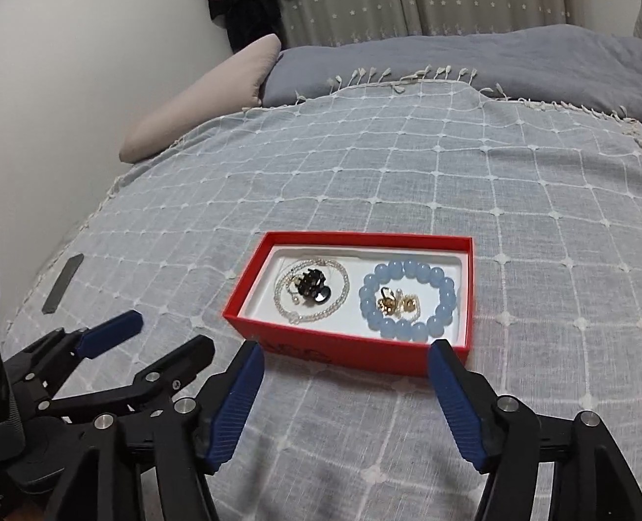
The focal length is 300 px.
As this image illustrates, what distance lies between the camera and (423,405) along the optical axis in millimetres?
187

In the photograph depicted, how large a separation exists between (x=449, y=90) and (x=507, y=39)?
0.625 metres

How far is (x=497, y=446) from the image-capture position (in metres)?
0.056

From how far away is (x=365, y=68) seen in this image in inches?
25.87

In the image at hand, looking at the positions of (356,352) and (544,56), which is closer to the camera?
(356,352)

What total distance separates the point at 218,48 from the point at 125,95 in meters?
0.901

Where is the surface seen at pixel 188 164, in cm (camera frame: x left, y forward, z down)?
(32.4, 66.3, -23.1)

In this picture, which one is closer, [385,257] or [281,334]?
[281,334]

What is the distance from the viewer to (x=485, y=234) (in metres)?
0.279

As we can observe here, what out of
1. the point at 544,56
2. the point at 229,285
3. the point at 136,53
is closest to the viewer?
the point at 229,285

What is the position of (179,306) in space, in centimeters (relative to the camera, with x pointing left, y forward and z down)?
(16.7, 32.9, 5.3)

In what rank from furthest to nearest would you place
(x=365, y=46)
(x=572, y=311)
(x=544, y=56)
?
(x=365, y=46) > (x=544, y=56) > (x=572, y=311)

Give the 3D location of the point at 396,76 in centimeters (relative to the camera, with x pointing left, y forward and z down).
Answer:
(-17.1, 61.5, -44.2)

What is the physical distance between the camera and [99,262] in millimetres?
498

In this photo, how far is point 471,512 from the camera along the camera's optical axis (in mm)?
122

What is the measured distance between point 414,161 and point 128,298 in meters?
0.461

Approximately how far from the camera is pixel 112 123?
48.92 inches

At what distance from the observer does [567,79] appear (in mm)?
459

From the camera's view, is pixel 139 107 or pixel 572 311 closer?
pixel 572 311

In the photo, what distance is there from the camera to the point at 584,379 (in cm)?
14.9

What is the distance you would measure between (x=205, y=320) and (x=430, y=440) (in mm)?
242

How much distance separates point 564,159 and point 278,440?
0.471 m

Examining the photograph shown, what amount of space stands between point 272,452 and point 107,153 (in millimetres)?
1699
